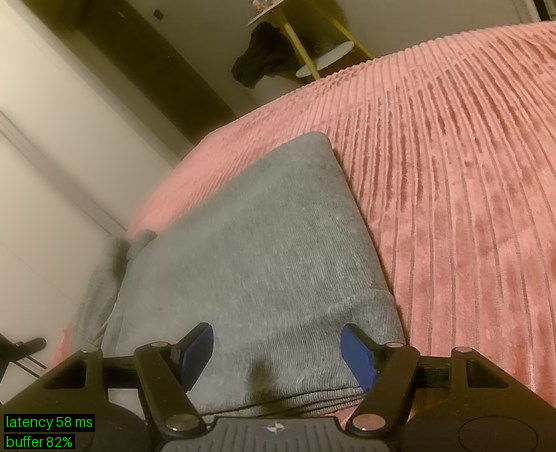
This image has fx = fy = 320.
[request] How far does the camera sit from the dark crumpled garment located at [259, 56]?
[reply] Around 1.788 m.
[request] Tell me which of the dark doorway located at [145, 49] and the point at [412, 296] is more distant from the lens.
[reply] The dark doorway located at [145, 49].
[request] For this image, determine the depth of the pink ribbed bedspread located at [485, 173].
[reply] Around 0.159 m.
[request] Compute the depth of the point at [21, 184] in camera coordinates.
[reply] Around 1.134 m.
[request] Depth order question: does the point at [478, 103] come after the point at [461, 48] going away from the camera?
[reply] No.
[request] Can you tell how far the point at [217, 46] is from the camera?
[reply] Around 2.255 m.
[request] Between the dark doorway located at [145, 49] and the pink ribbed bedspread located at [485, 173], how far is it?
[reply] Around 3.192 m.
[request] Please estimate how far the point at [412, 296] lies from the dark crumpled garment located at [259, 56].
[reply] Around 1.999 m.
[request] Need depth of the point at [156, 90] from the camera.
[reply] Around 2.786 m.
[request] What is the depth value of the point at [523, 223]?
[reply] Around 0.123 m.
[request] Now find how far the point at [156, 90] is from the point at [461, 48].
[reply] Around 3.125 m.
